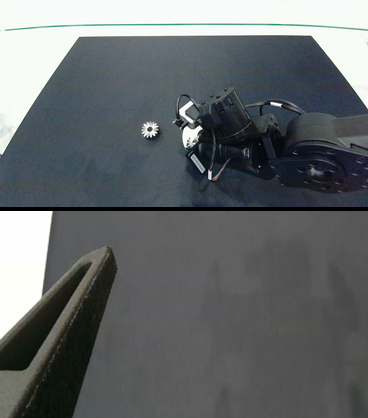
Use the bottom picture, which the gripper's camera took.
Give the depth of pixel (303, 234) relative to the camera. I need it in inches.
Estimated at 13.5 in.

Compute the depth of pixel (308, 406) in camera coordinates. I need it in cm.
Approximately 30.2 cm.

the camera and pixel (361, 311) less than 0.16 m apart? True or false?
False

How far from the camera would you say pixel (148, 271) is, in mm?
Looks like 380 mm.

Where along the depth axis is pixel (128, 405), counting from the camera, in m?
It's roughly 0.348 m from the lens.

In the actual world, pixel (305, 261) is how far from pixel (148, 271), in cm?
15.3 cm or so.

